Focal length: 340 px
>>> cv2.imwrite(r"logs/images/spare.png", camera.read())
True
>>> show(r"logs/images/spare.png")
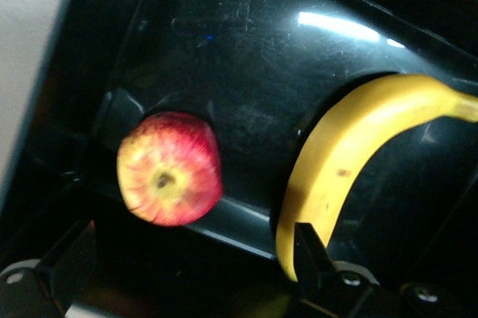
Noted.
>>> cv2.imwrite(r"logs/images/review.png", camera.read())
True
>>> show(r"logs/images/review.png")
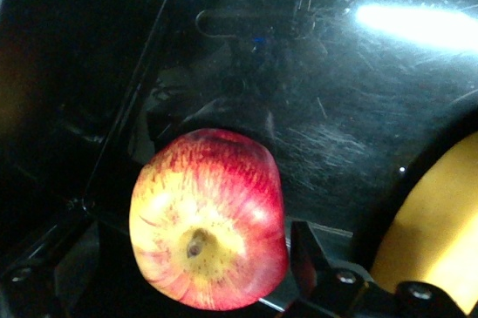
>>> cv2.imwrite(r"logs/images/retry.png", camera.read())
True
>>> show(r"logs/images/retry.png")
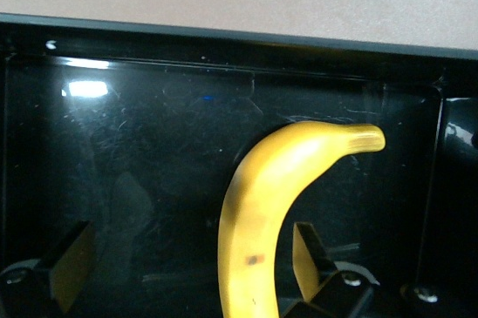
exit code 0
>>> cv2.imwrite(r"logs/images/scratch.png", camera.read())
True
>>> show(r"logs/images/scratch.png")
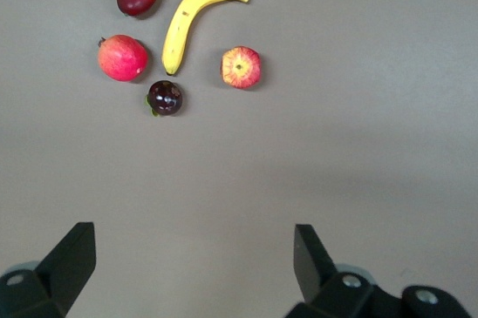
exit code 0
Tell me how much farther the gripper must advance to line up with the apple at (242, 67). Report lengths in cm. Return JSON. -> {"value_cm": 38.2}
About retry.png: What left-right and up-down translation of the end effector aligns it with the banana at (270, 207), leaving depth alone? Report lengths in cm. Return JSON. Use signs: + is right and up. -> {"right_cm": 4.2, "up_cm": 0.4}
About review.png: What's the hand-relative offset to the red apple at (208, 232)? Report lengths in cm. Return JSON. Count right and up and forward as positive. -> {"right_cm": 0.8, "up_cm": 2.1, "forward_cm": -3.7}
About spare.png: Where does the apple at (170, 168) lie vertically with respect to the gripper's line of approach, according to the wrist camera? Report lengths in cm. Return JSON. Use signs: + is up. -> {"up_cm": 2.6}
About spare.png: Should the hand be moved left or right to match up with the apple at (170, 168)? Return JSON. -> {"value": "left"}
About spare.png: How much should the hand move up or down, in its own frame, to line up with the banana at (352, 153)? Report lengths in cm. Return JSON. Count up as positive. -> {"up_cm": 3.0}
